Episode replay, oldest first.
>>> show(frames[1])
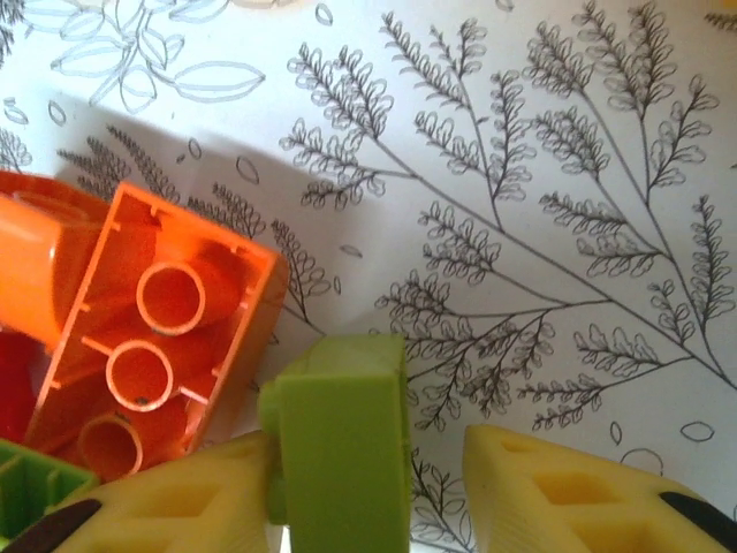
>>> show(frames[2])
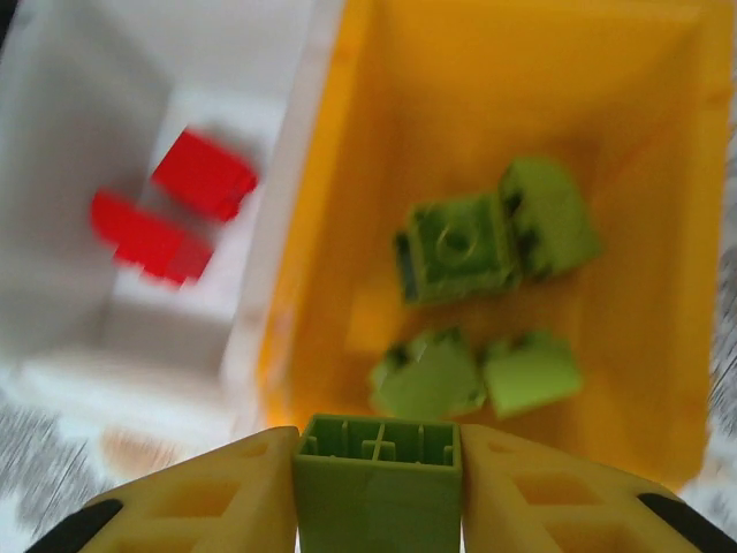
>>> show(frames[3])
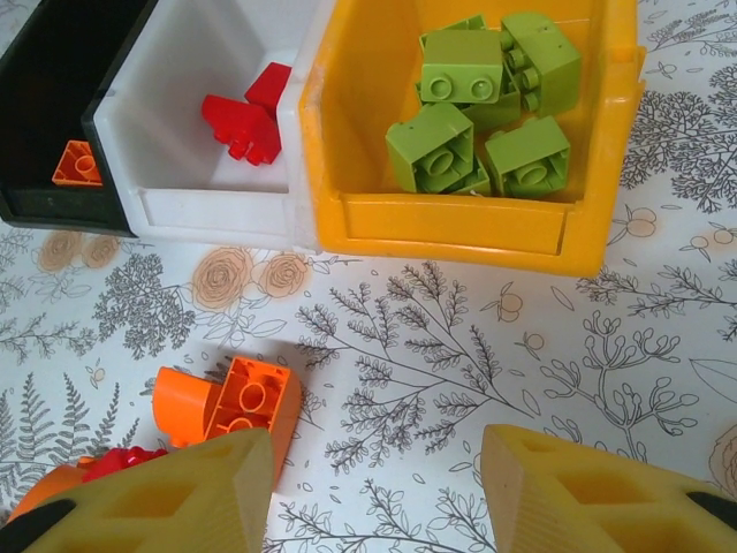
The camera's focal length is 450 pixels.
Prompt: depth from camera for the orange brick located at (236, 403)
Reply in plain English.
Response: The orange brick located at (236, 403) sits about 206 millimeters away.

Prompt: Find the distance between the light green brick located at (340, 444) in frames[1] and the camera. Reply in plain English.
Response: Estimated at 68 millimeters.

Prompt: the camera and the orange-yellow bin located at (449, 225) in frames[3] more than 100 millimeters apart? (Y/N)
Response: Y

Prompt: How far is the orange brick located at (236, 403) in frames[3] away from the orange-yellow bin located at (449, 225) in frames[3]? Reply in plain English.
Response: Approximately 125 millimeters.

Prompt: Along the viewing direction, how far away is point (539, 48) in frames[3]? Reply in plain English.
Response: The camera is 213 millimeters from point (539, 48) in frames[3].

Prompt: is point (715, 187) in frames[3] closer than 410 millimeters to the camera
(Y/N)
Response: Y

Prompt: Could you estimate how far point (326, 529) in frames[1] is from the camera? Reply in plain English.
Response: I'd estimate 69 millimeters.

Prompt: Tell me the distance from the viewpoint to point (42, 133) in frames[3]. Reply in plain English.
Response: Somewhere near 305 millimeters.

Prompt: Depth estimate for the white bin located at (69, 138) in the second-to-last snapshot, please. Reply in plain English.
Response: I'd say 181 millimeters.

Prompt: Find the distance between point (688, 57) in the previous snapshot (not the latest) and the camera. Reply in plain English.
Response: Roughly 133 millimeters.

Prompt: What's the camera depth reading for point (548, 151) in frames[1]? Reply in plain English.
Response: Roughly 93 millimeters from the viewpoint.

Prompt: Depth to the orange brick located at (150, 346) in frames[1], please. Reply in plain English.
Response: About 81 millimeters from the camera.

